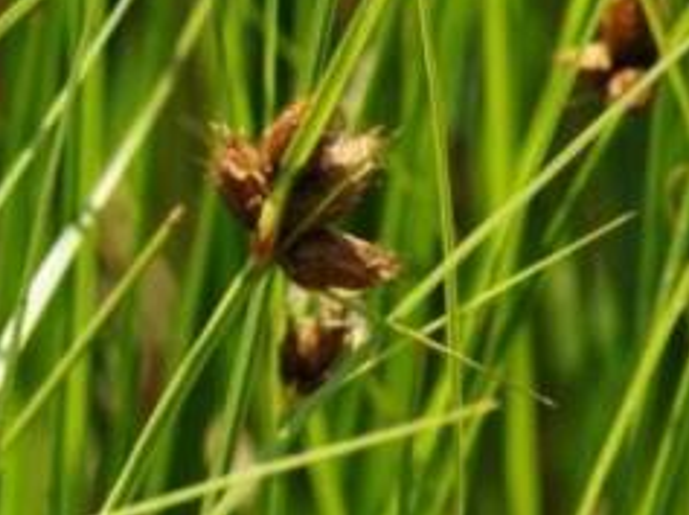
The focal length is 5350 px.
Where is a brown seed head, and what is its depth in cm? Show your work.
Pixel: (338, 263)
Edges: (277, 257), (399, 269)
Size in the image = sqrt((399 - 277)**2 + (269 - 257)**2) = 123 px
True size ~ 1.4 cm
Depth = focal length * true size / size in the image = 5350 * 1.4 / 123 = 60.9 cm
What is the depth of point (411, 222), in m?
0.798
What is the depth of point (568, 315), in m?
0.891
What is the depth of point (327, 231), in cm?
61.2
